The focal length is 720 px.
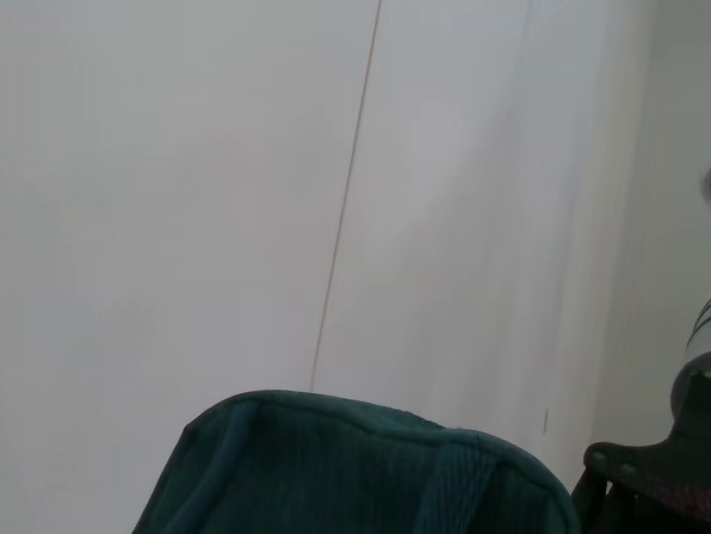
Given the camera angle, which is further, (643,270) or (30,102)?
(643,270)

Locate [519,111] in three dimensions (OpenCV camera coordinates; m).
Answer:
(0.222, -0.210, 0.990)

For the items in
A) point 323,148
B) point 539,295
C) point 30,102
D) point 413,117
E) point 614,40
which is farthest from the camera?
point 614,40

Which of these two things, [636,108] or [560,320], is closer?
[560,320]

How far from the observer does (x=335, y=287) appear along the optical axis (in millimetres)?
673

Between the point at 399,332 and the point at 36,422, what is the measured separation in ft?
1.366

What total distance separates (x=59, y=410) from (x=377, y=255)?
0.361 meters

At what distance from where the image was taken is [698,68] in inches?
59.51

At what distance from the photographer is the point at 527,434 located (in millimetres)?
1144

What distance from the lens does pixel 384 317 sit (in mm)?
751

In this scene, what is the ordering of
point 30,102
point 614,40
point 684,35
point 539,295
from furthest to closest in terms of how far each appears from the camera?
1. point 684,35
2. point 614,40
3. point 539,295
4. point 30,102

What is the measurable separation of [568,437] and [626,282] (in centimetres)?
36.1

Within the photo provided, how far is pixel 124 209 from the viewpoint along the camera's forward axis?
471mm

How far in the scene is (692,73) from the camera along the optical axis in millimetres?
1516

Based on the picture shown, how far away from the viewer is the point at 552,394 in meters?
1.229

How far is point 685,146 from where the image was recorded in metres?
1.491

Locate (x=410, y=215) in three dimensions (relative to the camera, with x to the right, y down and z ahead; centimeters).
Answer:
(5.9, -5.5, 77.5)

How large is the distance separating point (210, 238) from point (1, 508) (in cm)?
22.0

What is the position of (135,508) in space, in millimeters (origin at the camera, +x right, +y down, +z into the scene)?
(-152, 167, 504)

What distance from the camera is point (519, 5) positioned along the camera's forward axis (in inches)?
37.76

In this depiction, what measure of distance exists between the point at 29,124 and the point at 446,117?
1.663 feet

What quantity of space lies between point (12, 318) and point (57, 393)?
5.8 centimetres

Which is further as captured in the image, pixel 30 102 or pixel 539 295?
pixel 539 295
